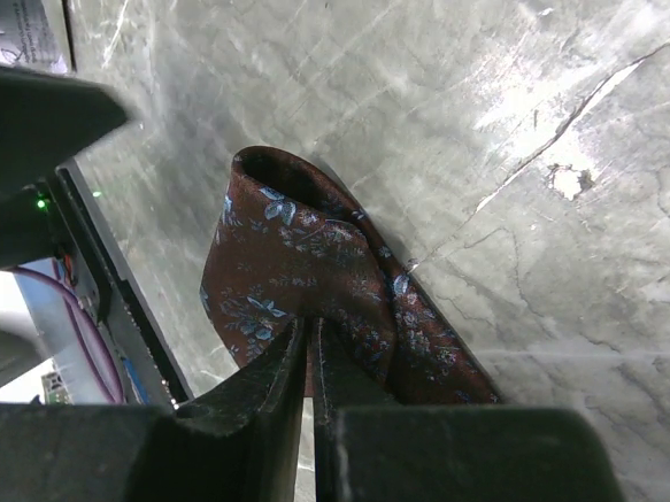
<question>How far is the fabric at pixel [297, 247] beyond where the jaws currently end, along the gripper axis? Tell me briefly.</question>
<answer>Roughly 0.9 centimetres ahead of the tips.</answer>
